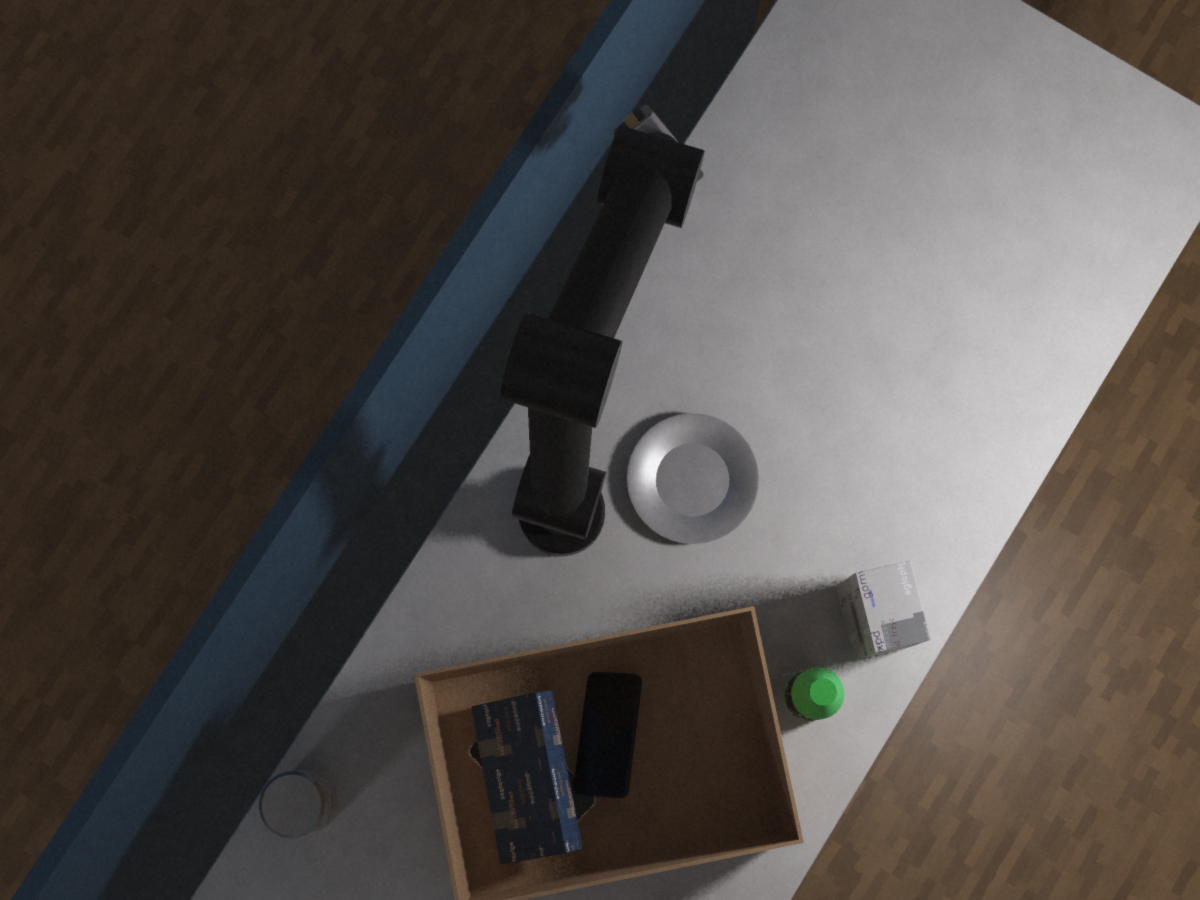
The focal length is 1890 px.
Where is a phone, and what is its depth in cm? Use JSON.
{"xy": [607, 735], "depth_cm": 219.0}
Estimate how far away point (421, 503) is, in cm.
265.4
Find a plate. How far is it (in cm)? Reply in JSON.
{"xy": [692, 478], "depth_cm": 226.7}
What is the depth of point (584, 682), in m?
2.230
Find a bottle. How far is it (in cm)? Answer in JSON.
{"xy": [814, 694], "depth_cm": 208.6}
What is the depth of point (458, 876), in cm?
207.7
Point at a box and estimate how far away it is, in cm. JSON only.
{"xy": [882, 610], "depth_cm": 207.5}
